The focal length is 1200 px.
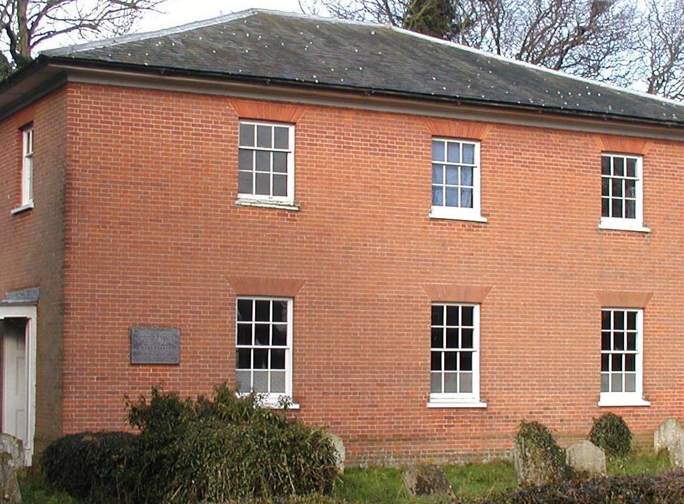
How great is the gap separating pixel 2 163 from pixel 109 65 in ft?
16.4

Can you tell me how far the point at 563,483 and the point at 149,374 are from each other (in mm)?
11771

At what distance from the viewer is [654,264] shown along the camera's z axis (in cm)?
2428

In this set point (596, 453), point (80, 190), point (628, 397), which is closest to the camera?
point (596, 453)

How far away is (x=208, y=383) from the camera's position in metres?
20.2

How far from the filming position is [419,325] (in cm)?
2205

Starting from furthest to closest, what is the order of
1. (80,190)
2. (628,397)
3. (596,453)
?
(628,397), (80,190), (596,453)

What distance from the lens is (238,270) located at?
20.7 meters

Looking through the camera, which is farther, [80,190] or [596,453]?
[80,190]

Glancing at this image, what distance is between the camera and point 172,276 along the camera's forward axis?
2016cm

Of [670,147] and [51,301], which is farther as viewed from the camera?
[670,147]

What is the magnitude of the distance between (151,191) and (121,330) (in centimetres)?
239

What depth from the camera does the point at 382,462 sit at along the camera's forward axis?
21505 mm

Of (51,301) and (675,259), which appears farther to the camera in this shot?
(675,259)

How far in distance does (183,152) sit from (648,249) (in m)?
9.85

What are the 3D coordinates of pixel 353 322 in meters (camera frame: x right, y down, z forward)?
(0.21, 1.26, 21.44)

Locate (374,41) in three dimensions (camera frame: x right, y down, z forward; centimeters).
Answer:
(71, -454, 2578)

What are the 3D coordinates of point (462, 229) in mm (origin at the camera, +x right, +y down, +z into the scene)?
(2266, -425, 22547)

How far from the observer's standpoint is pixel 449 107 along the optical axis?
22.4 m

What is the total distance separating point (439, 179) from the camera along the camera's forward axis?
74.3 feet

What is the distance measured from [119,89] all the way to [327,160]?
3.89m

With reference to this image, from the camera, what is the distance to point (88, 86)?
19824 mm

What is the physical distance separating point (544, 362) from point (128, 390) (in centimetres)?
811
